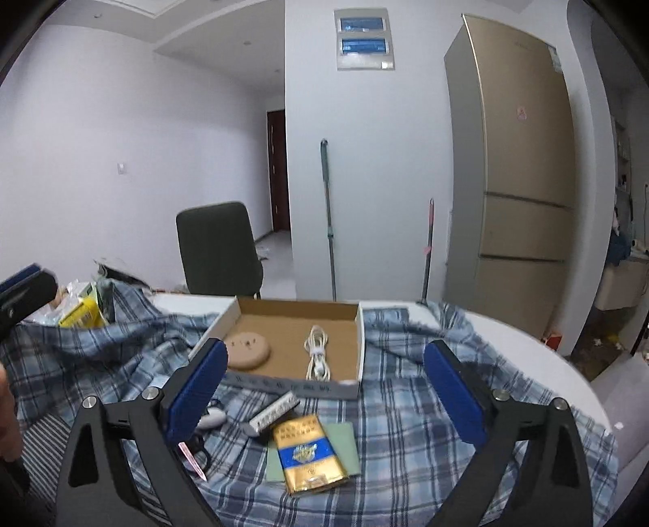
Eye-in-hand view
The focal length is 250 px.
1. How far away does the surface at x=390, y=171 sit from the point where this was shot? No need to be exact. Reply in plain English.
The depth of the surface at x=390, y=171 is 4 feet.
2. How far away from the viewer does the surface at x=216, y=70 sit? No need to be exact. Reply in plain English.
The surface at x=216, y=70 appears at a camera distance of 7 feet.
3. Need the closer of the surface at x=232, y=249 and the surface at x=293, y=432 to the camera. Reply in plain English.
Of the surface at x=232, y=249 and the surface at x=293, y=432, the one in front from the camera's view is the surface at x=293, y=432.
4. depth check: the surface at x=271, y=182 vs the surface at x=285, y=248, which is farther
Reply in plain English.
Of the two, the surface at x=271, y=182 and the surface at x=285, y=248, the farther is the surface at x=271, y=182.
